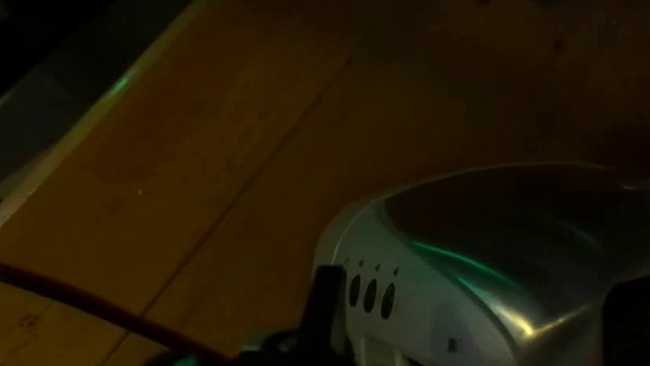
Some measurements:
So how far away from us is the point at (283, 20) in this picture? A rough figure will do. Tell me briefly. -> Looks like 36 cm.
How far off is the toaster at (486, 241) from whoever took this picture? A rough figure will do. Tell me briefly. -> The camera is 26 cm from the toaster at (486, 241).
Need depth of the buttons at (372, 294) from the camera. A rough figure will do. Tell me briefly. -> 28 cm, roughly.
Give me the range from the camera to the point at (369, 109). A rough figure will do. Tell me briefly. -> It's 38 cm away.
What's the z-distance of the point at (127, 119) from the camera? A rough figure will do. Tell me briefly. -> Approximately 33 cm.
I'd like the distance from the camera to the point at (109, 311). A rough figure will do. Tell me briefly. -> It's 33 cm away.
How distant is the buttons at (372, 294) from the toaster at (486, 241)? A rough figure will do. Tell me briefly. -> Somewhere around 6 cm.
